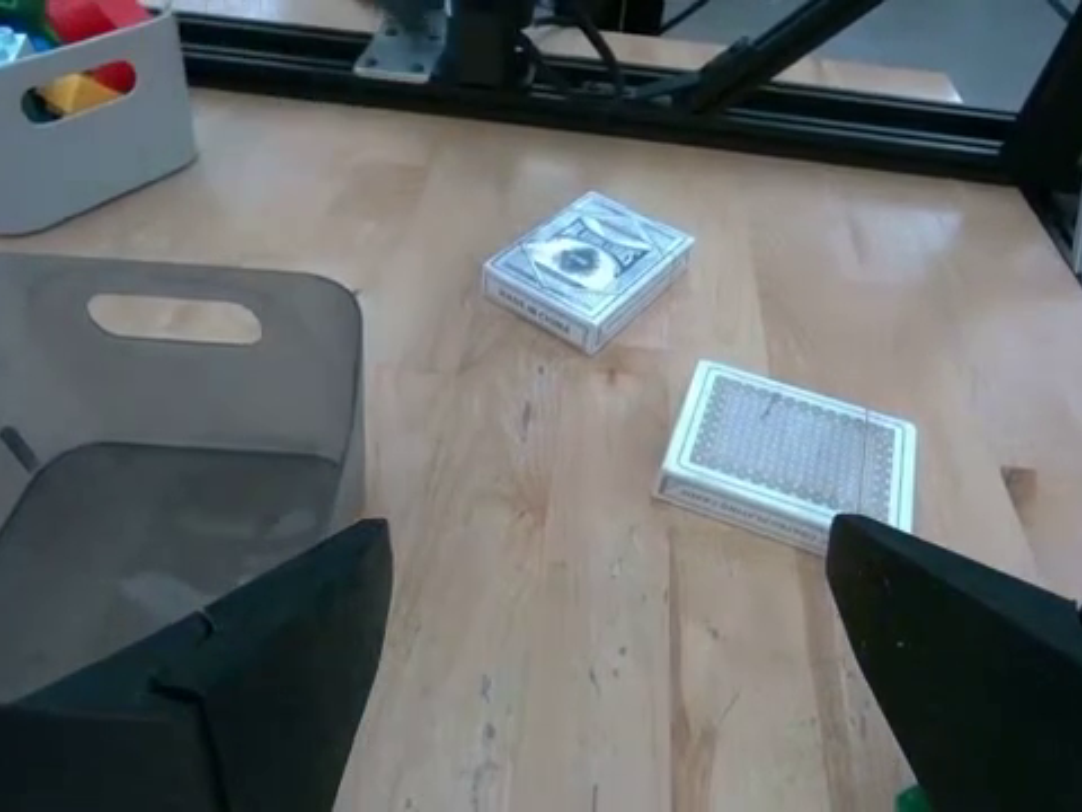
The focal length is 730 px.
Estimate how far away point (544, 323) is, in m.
0.34
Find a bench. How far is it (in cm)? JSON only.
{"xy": [555, 562], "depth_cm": 26.1}
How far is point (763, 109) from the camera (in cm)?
48.2
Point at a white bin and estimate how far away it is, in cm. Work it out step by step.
Location: (25, 125)
Edge pixels: (0, 65), (13, 234)
Apparent size = √((13 − 0)² + (234 − 65)²) = 169 px
Physical size ≈ 8.1 cm
Depth = focal length × physical size ÷ apparent size = 730 × 8.1 ÷ 169 = 35.0 cm
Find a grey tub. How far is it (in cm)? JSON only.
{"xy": [80, 472], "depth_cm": 27.0}
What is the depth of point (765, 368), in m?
0.34
